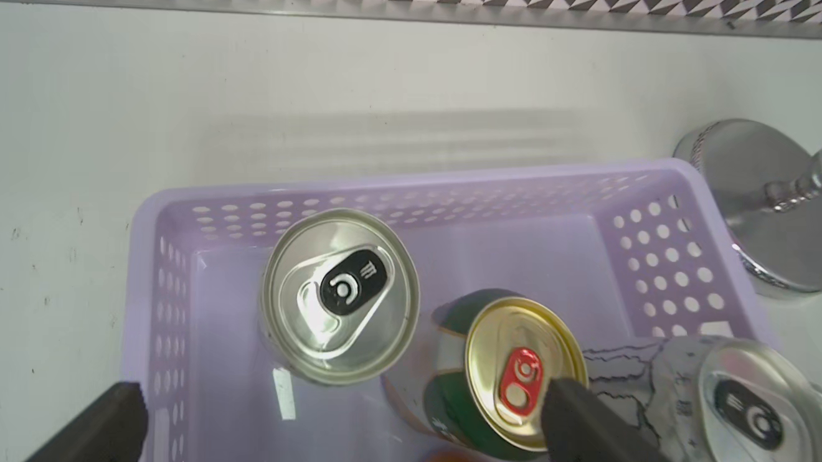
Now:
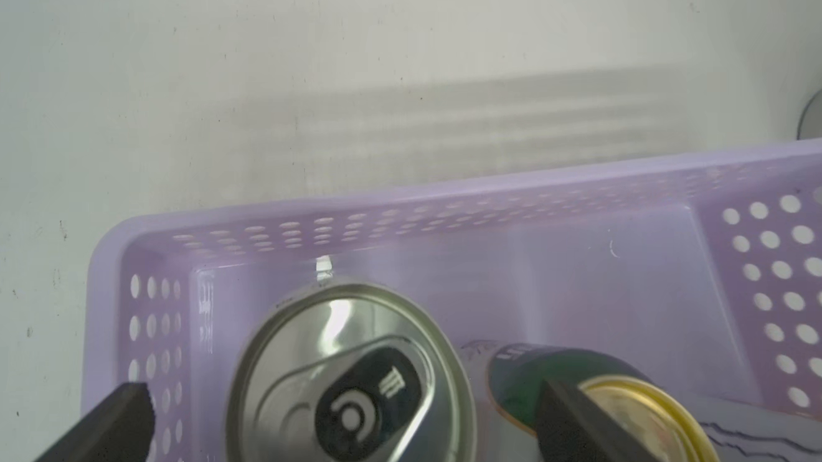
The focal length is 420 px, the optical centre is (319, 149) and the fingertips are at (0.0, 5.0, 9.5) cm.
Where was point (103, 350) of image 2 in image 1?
[142, 287]
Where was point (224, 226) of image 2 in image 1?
[236, 201]
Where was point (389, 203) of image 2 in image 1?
[363, 188]
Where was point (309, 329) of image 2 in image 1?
[315, 238]
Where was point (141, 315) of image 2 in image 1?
[165, 270]
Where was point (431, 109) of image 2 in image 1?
[394, 132]
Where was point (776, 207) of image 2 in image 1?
[646, 212]
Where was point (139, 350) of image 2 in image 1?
[163, 296]
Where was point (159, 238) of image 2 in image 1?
[184, 208]
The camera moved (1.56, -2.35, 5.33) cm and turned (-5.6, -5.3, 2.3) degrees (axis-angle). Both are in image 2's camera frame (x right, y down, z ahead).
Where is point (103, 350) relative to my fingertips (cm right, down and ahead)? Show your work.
Same point in image 1: (142, 287)
Lens distortion: small
Without the rotation = (142, 287) rotated by (5.6, 5.3, -2.3) degrees = (195, 245)
Parallax in y = 245 - 350 = -105 px
Pixels from centre = 245 - 149 = 96 px
Depth = (focal length * move down - pixels from centre * move ahead) / parallax = (420 * (-2.35) - 96 * 5.33) / (-105) = (-987 - 511.68) / (-105) = -1498.68 / (-105) = 14.3 cm
Right of the camera: about -7.4 cm
Down from the camera: about 6.4 cm
Offset = (right, down, depth) - fingertips = (-7.4, 6.4, 14.3) - (0.0, 5.0, 9.5) = (-7.4, 1.4, 4.8) cm
Would closing now pinch that exact spot? no
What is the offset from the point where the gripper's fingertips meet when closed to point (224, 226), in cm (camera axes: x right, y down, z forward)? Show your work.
Same point in image 1: (236, 201)
Lens distortion: small
Without the rotation = (236, 201) rotated by (5.6, 5.3, -2.3) degrees = (278, 162)
Parallax in y = 162 - 226 = -64 px
Pixels from centre = 162 - 149 = 13 px
Depth = (focal length * move down - pixels from centre * move ahead) / parallax = (420 * (-2.35) - 13 * 5.33) / (-64) = (-987 - 69.29) / (-64) = -1056.29 / (-64) = 16.5 cm
Right of the camera = (x - centre x) * depth / focal length = (224 - 319) * 16.5 / 420 = -3.7 cm
Down from the camera = (y - centre y) * depth / focal length = (226 - 149) * 16.5 / 420 = 3.0 cm
Offset = (right, down, depth) - fingertips = (-3.7, 3.0, 16.5) - (0.0, 5.0, 9.5) = (-3.7, -2.0, 7.0) cm
Would closing now pinch that exact spot? no
